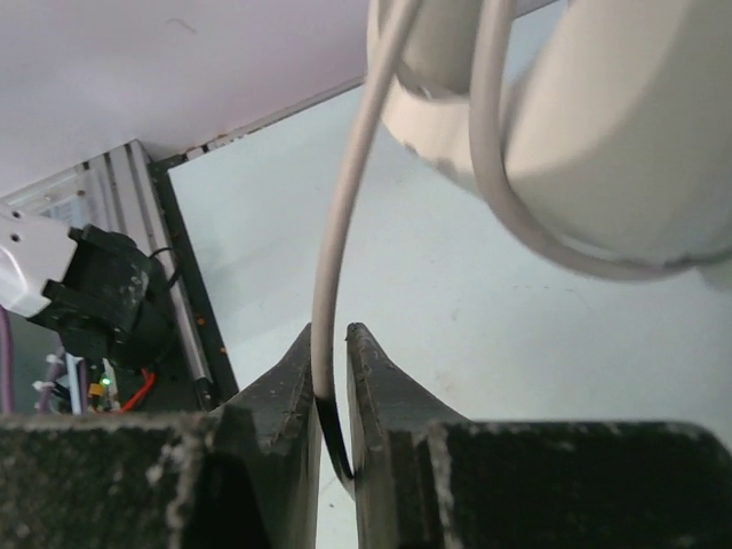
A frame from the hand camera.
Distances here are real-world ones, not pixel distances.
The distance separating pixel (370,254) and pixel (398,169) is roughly 11.4 cm.
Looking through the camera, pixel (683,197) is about 6.0 cm away.
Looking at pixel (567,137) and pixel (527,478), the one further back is pixel (567,137).
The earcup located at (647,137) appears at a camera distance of 5.6 cm.
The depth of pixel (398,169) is 55.1 cm.
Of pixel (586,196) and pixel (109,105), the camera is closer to pixel (586,196).
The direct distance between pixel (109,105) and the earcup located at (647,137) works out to 66.7 cm.
